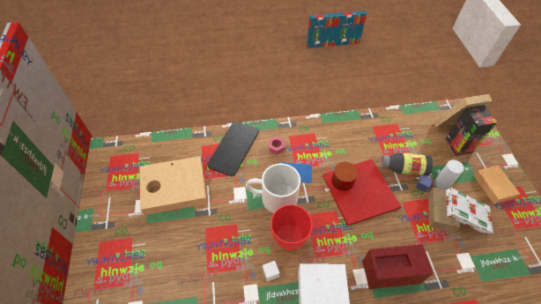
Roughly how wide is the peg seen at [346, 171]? approximately 5.4 cm
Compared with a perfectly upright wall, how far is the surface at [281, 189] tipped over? approximately 89°
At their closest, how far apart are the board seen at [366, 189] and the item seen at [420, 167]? approximately 0.8 cm
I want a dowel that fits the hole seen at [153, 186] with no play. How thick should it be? approximately 3.3 cm
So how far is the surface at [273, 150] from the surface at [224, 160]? approximately 12.5 cm
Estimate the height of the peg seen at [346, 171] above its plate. approximately 4.3 cm
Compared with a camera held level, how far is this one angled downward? approximately 55°
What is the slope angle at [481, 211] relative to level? approximately 24°
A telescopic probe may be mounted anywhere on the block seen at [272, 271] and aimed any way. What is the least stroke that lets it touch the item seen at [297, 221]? approximately 3.1 cm
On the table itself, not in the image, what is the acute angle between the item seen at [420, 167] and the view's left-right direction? approximately 6°
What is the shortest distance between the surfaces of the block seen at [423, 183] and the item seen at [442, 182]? approximately 1.2 cm
